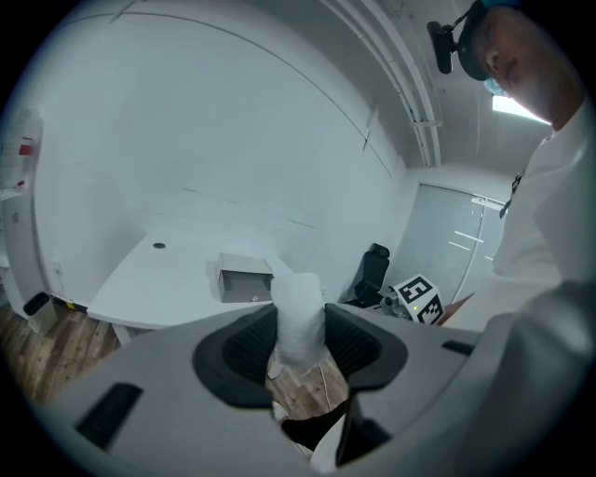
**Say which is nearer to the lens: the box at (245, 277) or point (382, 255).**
box at (245, 277)

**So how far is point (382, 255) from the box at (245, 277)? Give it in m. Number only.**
2.097

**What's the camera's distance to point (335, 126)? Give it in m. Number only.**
1.021

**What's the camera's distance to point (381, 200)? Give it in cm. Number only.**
179.7

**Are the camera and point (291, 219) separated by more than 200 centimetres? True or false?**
false

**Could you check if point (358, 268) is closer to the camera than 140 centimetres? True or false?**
false

